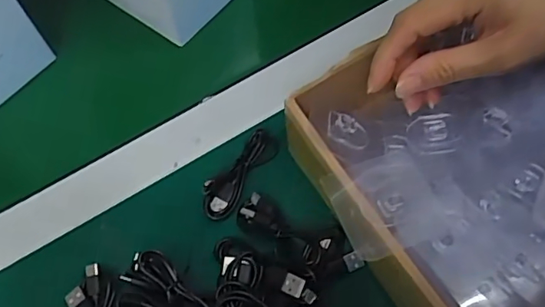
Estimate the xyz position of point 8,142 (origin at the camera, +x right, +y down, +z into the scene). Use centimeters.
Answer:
(-32.1, -1.4, 65.9)

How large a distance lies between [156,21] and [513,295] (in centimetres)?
33.4

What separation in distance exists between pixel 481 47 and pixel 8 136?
55.9 cm

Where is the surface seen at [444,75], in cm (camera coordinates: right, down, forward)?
(10.0, -4.6, 31.7)

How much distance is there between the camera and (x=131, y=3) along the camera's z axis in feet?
1.51

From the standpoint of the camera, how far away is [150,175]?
0.41m

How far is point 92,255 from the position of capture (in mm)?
377

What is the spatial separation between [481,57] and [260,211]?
0.564ft

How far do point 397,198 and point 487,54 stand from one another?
97 mm

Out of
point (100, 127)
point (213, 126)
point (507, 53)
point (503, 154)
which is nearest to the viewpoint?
point (507, 53)

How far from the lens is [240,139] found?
41.8 centimetres

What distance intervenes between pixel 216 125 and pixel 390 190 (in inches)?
6.56

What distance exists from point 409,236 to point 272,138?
145mm

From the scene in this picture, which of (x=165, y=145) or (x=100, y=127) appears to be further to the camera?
(x=100, y=127)

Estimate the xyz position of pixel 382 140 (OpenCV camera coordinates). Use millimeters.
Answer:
(74, -9, 365)

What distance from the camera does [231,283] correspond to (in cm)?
34.5

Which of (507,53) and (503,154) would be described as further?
(503,154)

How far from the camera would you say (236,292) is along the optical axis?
0.34 m

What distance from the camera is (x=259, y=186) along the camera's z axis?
15.48 inches

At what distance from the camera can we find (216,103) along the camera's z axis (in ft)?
1.43

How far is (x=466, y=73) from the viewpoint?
316mm

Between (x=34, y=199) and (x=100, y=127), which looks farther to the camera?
(x=100, y=127)

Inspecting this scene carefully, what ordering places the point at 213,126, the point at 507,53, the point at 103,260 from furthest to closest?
the point at 213,126 > the point at 103,260 > the point at 507,53
